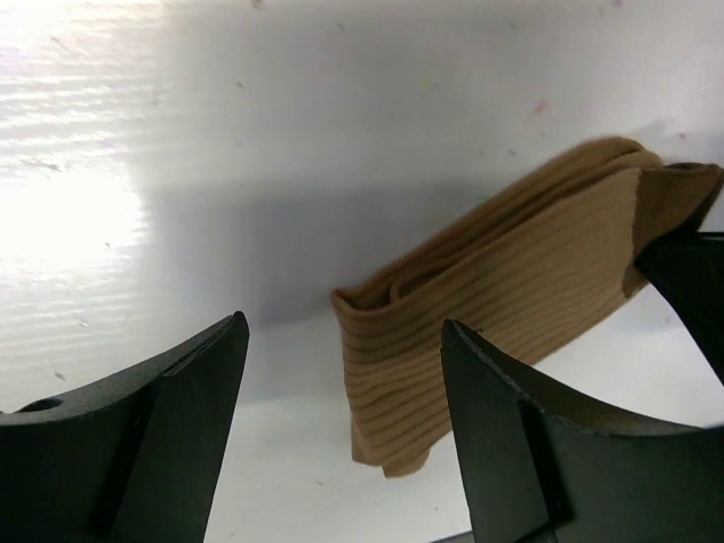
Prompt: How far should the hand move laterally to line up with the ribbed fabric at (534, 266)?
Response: 7.4 cm right

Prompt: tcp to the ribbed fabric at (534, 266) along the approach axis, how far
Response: Approximately 3.2 cm

